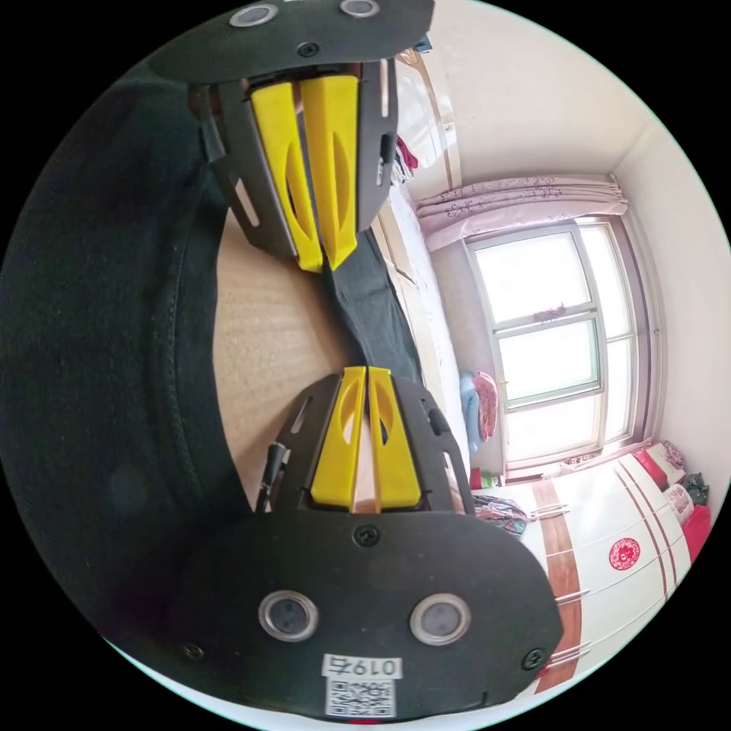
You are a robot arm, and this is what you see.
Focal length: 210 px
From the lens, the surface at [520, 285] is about 2.0 metres away.
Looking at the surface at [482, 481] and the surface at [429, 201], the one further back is the surface at [482, 481].
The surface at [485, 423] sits 1.8 metres from the camera.
